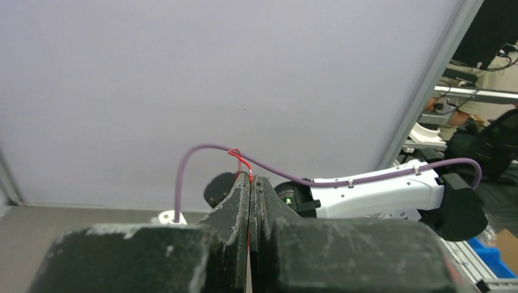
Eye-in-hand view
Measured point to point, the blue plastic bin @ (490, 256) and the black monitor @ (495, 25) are 0.68 m apart.
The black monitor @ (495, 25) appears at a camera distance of 0.76 m.
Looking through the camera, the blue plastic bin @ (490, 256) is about 0.77 m away.
